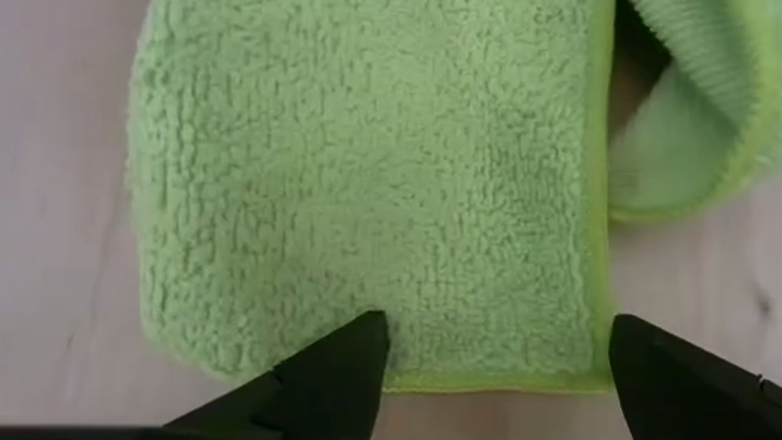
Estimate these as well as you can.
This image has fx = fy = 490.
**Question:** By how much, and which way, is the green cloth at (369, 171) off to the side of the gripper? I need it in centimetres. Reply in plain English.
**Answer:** The lateral shift required before the jaws line up with the green cloth at (369, 171) is 2.9 cm left.

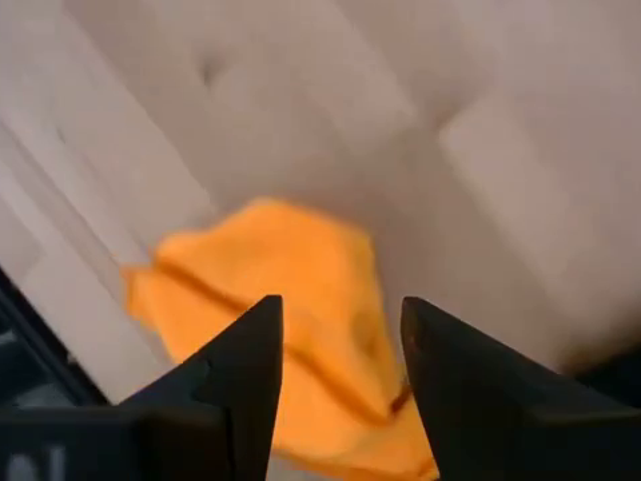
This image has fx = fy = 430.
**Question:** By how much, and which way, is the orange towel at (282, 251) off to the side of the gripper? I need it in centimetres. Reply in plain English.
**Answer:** The lateral shift required before the jaws line up with the orange towel at (282, 251) is 2.9 cm left.

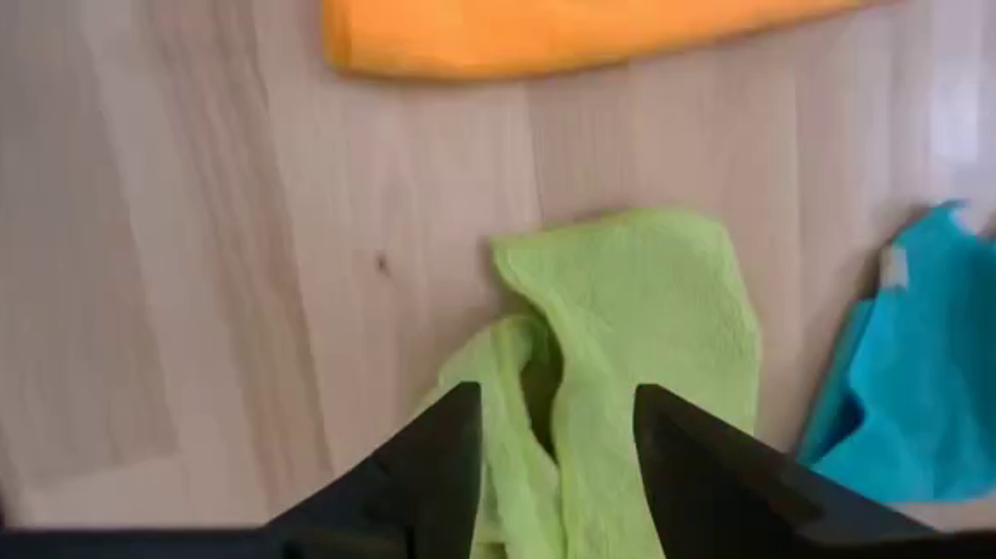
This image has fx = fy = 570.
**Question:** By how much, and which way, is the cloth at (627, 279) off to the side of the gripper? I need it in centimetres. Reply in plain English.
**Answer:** The lateral shift required before the jaws line up with the cloth at (627, 279) is 3.2 cm right.

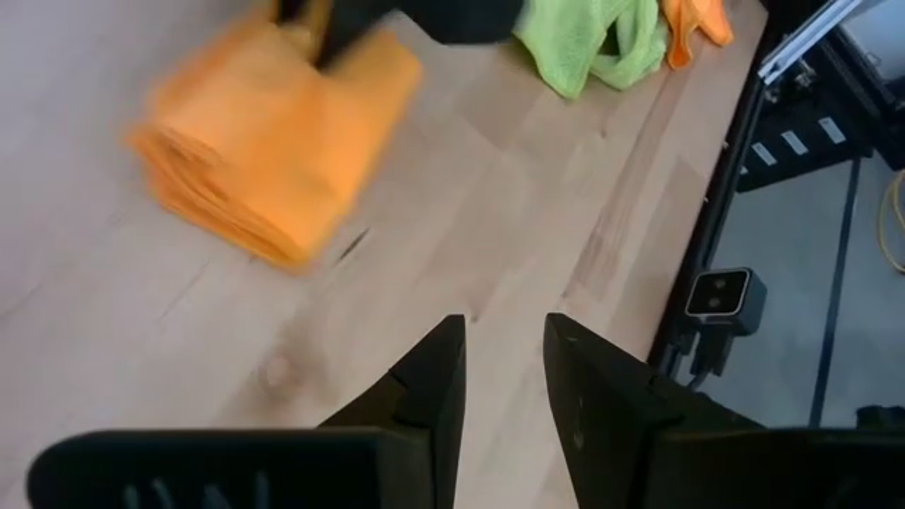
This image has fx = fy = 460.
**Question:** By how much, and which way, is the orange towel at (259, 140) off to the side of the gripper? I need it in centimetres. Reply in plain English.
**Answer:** The lateral shift required before the jaws line up with the orange towel at (259, 140) is 11.0 cm left.

